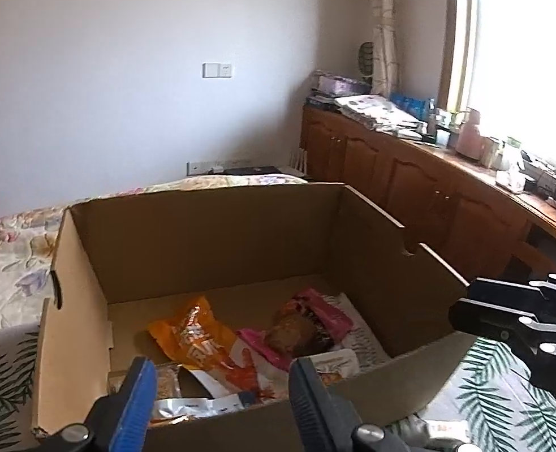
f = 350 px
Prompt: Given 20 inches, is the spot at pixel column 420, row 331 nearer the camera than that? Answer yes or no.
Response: Yes

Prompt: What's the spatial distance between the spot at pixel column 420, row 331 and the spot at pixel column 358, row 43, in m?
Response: The spot at pixel column 420, row 331 and the spot at pixel column 358, row 43 are 2.328 metres apart.

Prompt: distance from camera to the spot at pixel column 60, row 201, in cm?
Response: Measured from the camera, the spot at pixel column 60, row 201 is 170.9 centimetres away.

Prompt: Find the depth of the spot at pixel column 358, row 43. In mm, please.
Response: In camera coordinates, the spot at pixel column 358, row 43 has a depth of 2126 millimetres.

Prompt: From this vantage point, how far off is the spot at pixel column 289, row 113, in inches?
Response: The camera sees the spot at pixel column 289, row 113 at a depth of 85.1 inches.

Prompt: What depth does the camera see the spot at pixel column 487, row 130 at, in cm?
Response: Measured from the camera, the spot at pixel column 487, row 130 is 141.8 centimetres away.

